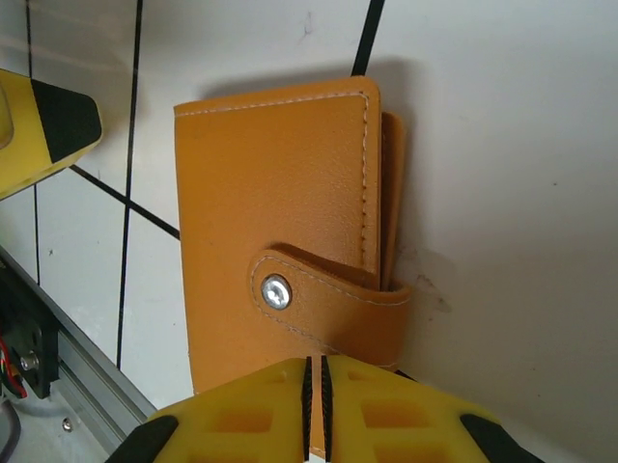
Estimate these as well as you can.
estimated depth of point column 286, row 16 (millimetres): 107
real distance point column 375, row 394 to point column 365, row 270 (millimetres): 29
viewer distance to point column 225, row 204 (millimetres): 112
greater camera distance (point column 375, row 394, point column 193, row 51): point column 193, row 51
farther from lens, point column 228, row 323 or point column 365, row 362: point column 228, row 323
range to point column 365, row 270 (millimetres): 90
